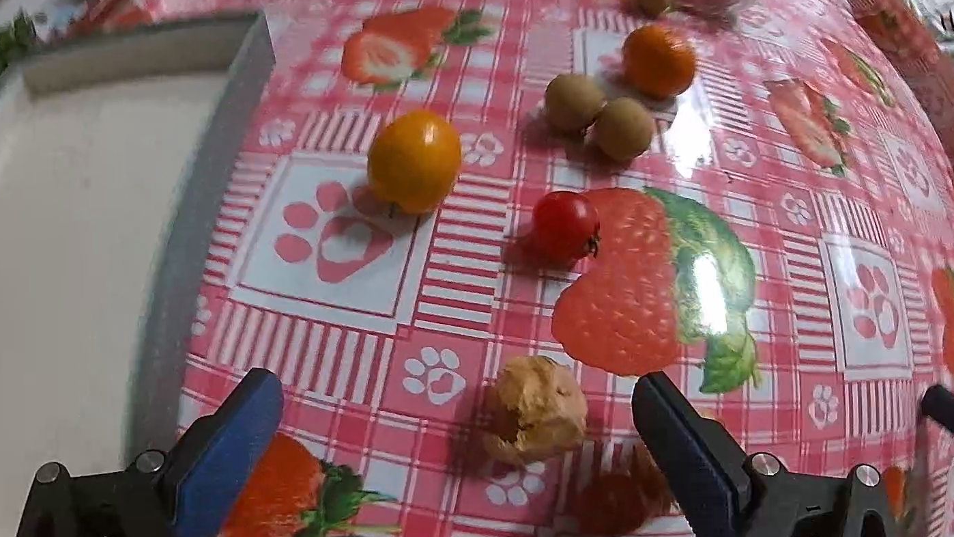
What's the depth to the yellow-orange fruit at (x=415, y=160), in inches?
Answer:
5.3 inches, roughly.
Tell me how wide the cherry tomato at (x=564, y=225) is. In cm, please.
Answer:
Looks like 2.2 centimeters.
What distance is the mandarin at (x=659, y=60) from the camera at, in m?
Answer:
It's roughly 0.167 meters from the lens.
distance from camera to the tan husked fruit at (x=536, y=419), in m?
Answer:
Around 0.103 meters.
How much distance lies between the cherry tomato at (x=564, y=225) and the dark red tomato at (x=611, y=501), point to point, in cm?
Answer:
approx 9.0 centimeters
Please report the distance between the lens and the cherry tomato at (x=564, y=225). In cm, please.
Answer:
The camera is 13.2 centimeters from the cherry tomato at (x=564, y=225).
